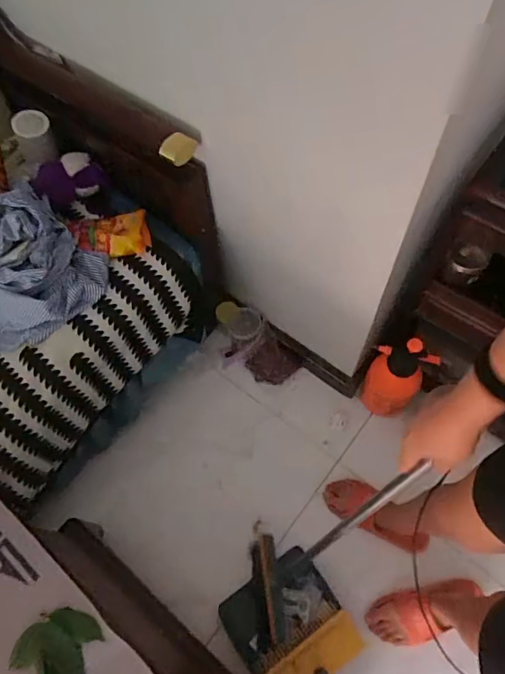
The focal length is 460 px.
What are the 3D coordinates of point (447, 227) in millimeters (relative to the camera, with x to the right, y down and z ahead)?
(384, -215, 905)

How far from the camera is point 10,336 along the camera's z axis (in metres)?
0.956

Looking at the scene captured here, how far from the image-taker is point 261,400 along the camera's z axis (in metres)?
1.383

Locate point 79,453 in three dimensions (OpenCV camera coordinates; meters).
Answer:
(-0.452, 0.305, 1.206)

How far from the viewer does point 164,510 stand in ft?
4.089

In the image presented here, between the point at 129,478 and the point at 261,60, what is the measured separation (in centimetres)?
102.9

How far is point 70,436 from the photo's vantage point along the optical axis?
3.446ft

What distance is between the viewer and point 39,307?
95.2 centimetres

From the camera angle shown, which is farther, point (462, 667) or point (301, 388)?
point (301, 388)

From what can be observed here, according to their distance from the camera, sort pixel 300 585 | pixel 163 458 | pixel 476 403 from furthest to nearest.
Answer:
pixel 163 458 > pixel 300 585 > pixel 476 403

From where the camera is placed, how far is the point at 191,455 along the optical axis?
1322 millimetres

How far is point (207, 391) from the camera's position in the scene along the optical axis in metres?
1.368

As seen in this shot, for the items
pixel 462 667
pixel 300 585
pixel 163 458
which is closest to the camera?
pixel 462 667

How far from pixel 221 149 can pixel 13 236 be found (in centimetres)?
46.8

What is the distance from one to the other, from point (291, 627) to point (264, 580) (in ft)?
0.363

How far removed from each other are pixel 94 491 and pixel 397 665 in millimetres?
841

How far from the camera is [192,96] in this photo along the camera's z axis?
80.9cm

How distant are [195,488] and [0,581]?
0.636m

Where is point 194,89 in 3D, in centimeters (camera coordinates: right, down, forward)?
(-10.0, -42.7, 79.2)

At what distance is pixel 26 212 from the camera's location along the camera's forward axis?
3.141 ft

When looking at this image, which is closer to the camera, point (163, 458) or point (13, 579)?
point (13, 579)

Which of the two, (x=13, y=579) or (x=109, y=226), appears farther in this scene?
(x=109, y=226)

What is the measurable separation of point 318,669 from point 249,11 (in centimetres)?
118.6
